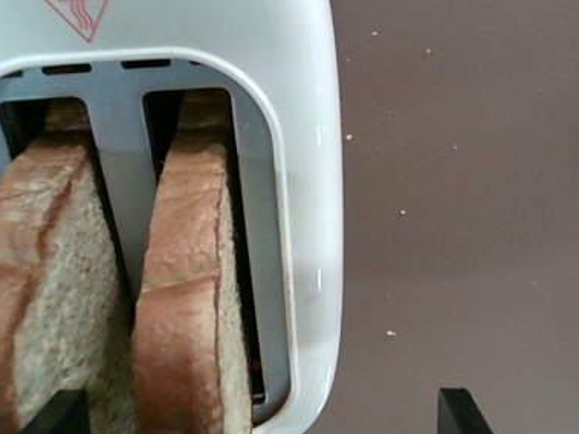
Operator: How far must the end effector travel sideways and vertically to aim directly at the bread seen at column 187, row 350?
Robot: Left by 1.5 cm, up by 2.7 cm.
Operator: What's the camera's distance to the bread seen at column 187, row 350?
Robot: 13.0 cm.
